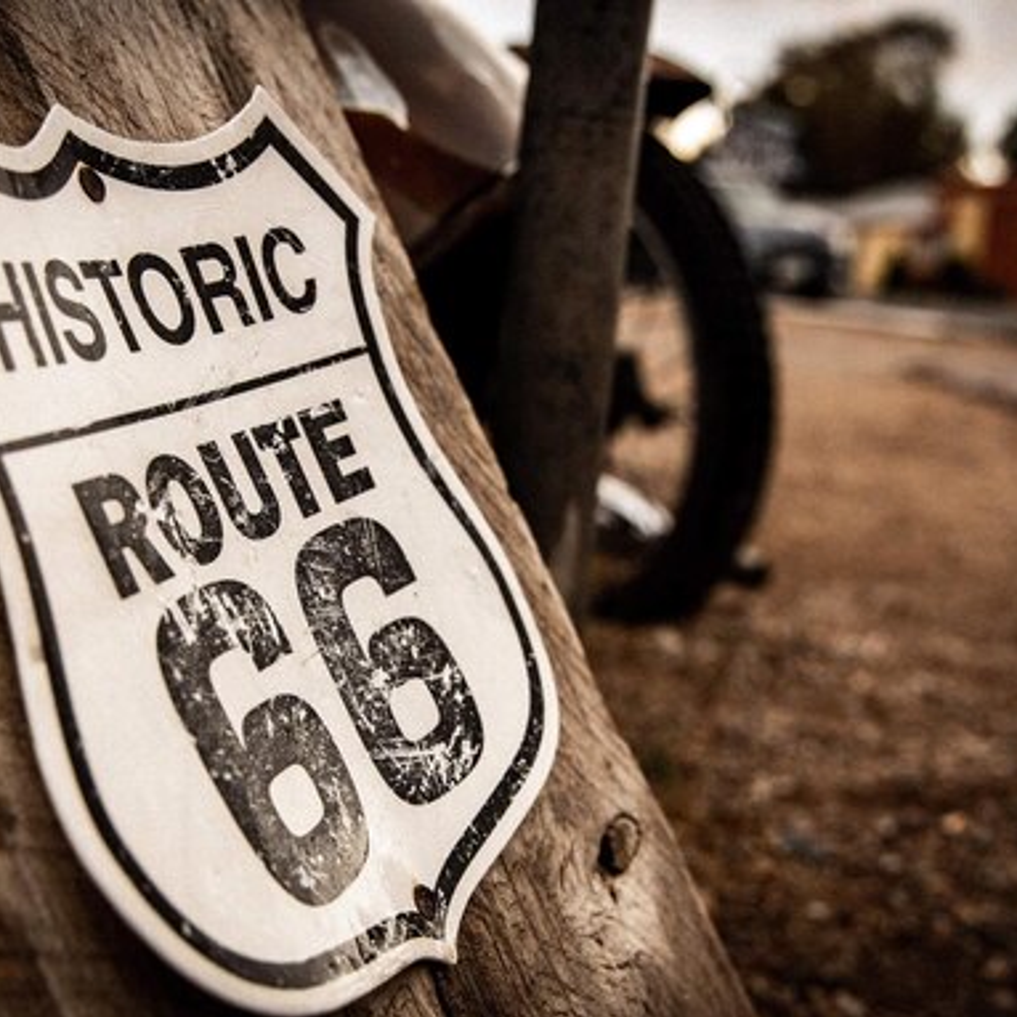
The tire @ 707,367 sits 130 cm from the camera.
